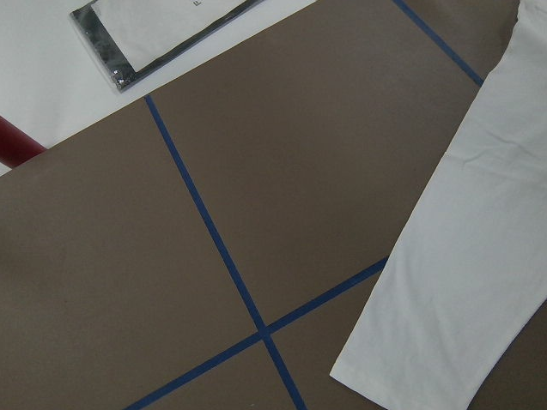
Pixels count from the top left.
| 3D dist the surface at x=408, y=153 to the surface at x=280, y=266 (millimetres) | 216 |
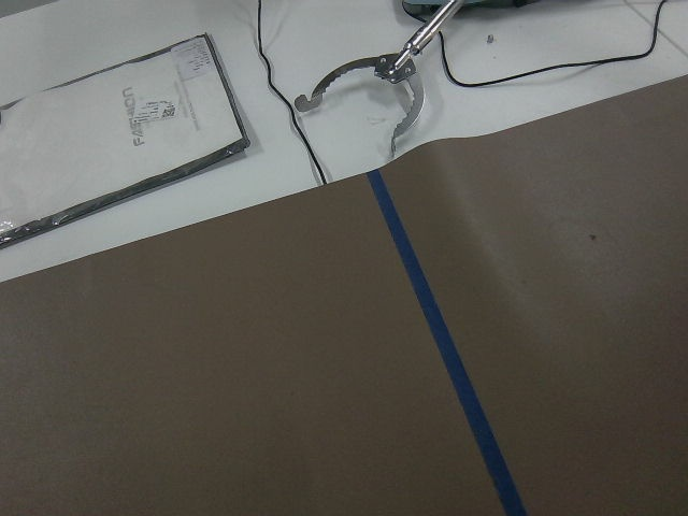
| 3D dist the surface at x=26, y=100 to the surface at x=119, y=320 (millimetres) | 520 |
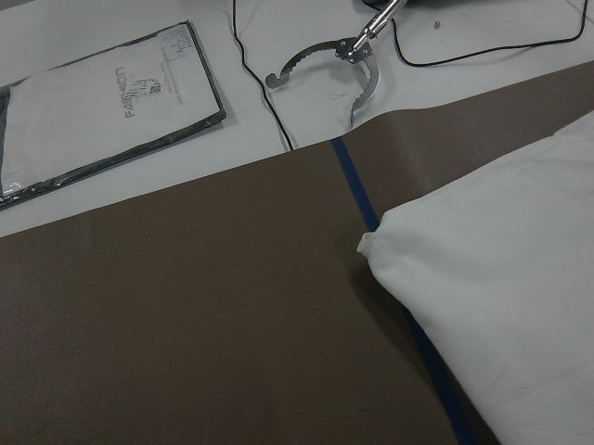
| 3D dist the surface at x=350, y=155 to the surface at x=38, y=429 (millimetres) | 309 |
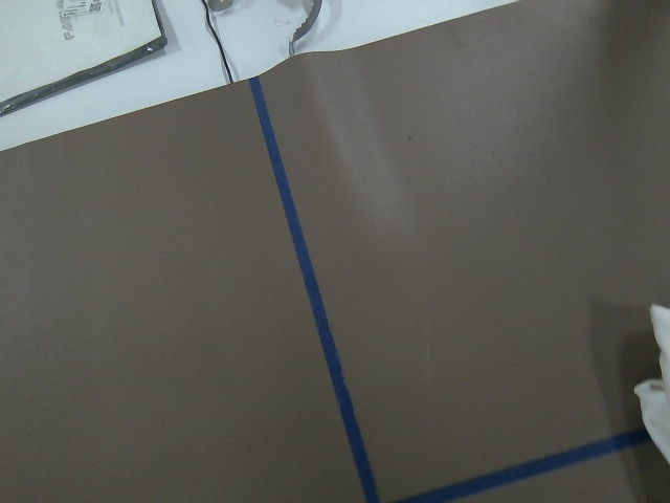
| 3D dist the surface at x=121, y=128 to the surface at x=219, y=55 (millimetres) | 214 |
